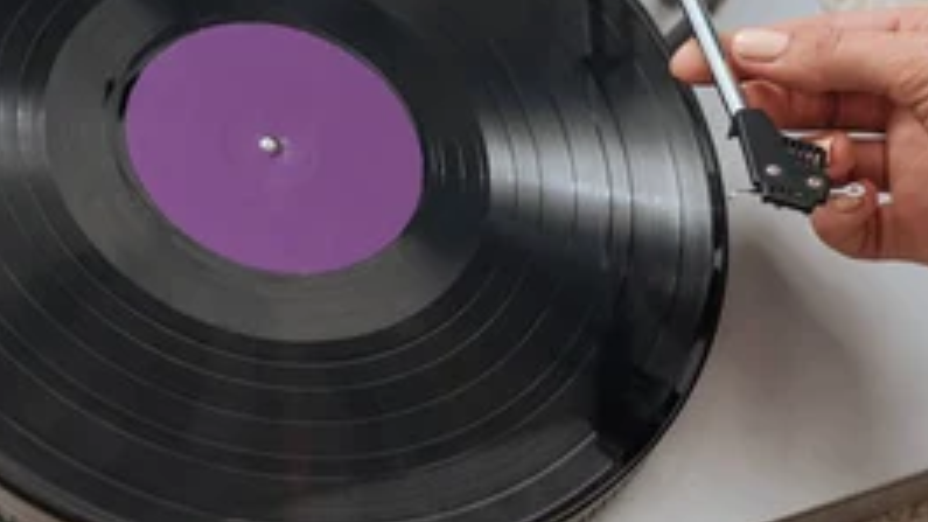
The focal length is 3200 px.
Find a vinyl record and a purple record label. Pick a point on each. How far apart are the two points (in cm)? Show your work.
Vinyl record: at (250, 194), depth ~ 100.8 cm
Purple record label: at (274, 148), depth ~ 101.9 cm
Gap in the image plane ~ 1.7 cm
Depth gap = 101.9 - 100.8 = 1.1 cm
Total distance = sqrt(gap in the image plane**2 + depth gap**2) = sqrt(1.7**2 + 1.1**2) = 2.0 cm
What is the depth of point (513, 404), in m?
0.994
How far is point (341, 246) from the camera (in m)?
1.008
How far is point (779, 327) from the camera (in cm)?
106.3
